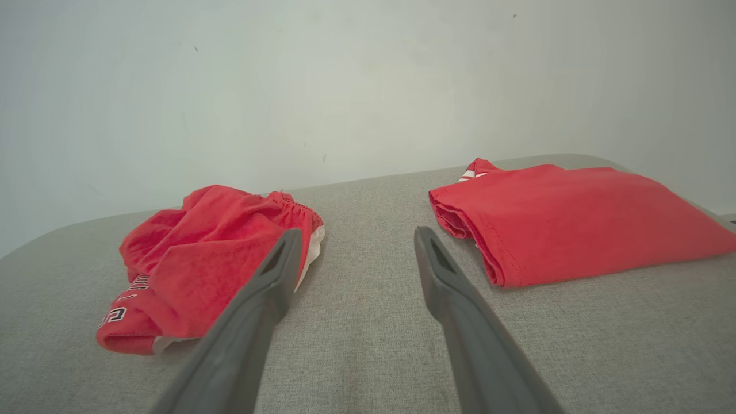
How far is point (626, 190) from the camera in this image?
0.836ft

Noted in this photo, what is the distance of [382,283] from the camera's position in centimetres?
24.1

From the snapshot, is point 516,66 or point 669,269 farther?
point 516,66

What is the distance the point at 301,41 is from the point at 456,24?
0.906 feet

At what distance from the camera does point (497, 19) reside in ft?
1.563

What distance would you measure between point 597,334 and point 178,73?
0.731 meters

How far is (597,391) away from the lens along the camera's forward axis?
153 mm

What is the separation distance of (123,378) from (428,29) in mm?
617

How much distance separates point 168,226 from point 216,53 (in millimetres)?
430

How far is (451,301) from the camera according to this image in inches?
3.08

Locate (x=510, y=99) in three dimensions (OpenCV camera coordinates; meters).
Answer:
(0.276, -0.251, 0.538)

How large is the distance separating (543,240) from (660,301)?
0.285 ft

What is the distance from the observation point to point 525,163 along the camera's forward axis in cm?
45.2

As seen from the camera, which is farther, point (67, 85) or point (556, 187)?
point (67, 85)

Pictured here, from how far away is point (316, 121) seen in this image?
57.2cm

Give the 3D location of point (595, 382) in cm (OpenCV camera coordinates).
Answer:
(13.2, 8.9, 15.7)

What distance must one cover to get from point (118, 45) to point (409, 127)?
585 millimetres

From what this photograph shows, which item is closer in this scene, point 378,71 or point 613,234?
point 613,234

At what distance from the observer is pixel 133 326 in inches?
6.90

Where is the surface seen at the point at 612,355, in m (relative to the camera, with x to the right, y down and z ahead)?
(0.151, 0.079, 0.167)

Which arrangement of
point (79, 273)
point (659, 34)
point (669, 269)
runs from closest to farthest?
1. point (669, 269)
2. point (79, 273)
3. point (659, 34)

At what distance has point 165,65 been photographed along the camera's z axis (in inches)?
20.81

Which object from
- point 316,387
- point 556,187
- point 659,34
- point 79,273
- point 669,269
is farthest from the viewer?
point 659,34
